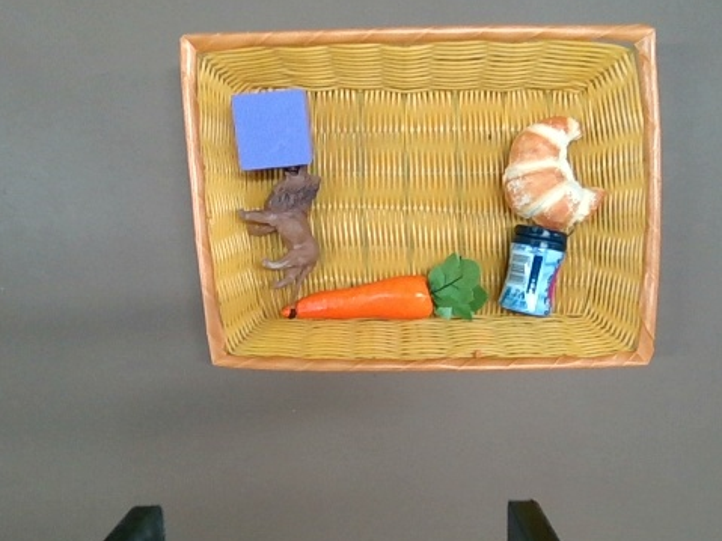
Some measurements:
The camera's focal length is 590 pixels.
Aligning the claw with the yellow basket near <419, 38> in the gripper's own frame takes 4.8 cm right and 23.3 cm up.
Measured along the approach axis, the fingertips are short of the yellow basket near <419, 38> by 33.3 cm.
